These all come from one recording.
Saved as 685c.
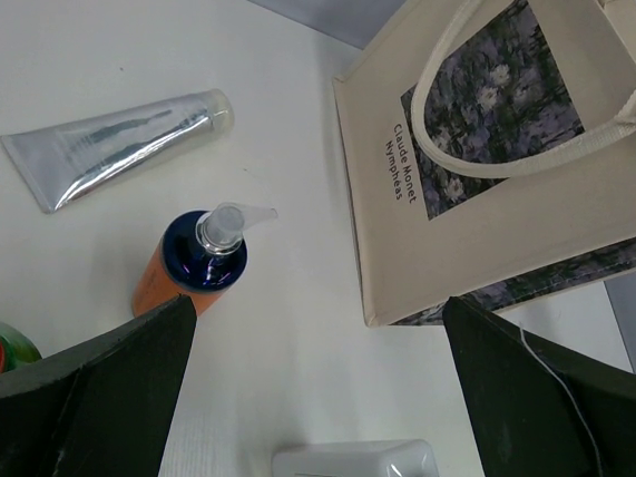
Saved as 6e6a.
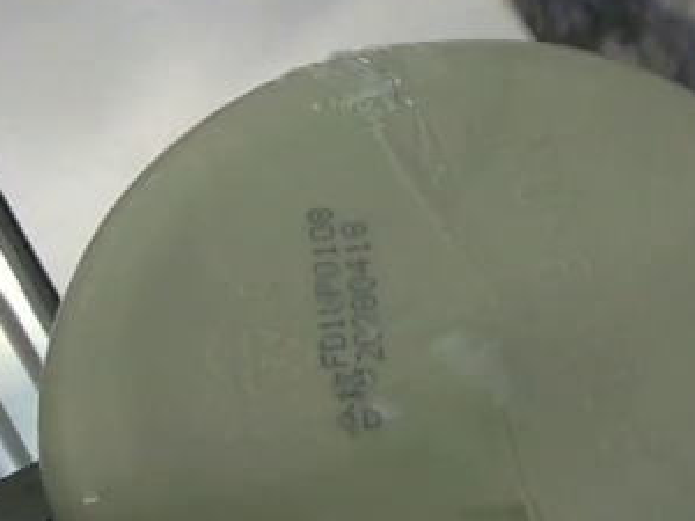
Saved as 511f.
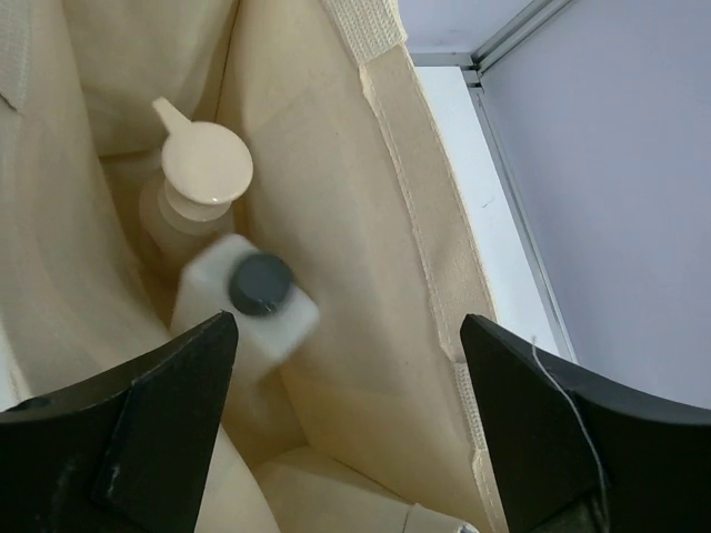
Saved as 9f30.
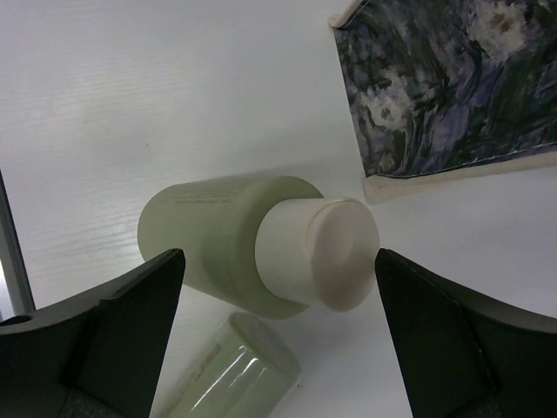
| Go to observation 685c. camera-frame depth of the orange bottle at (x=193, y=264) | 26.7 cm |
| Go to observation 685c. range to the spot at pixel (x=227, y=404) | 37.4 cm |
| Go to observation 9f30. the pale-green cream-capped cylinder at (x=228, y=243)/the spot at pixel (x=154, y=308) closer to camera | The spot at pixel (x=154, y=308) |
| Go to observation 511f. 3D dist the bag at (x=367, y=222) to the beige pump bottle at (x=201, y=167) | 9.4 cm |
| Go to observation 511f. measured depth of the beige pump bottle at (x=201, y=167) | 23.2 cm |
